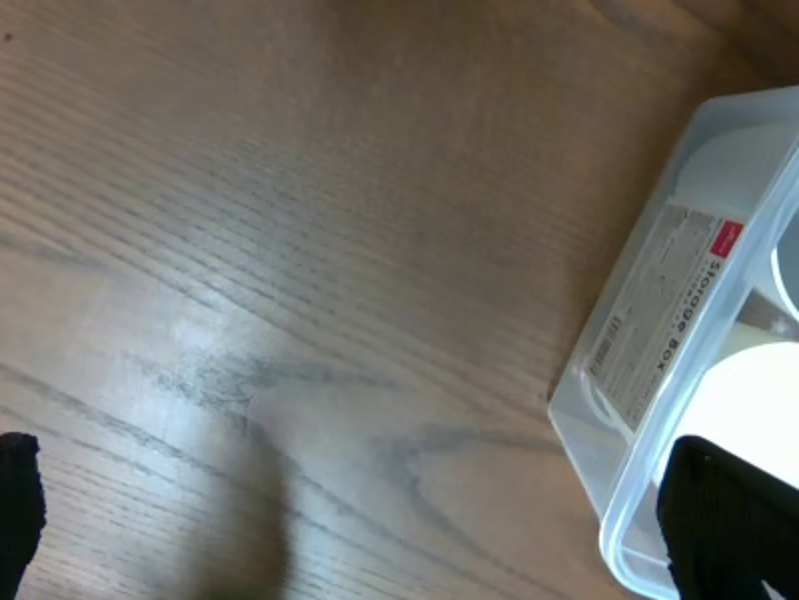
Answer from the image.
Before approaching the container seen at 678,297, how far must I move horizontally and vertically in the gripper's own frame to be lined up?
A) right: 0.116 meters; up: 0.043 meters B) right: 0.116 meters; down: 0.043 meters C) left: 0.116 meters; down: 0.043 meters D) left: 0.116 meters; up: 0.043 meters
B
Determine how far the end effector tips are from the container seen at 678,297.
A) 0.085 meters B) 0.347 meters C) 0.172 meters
C
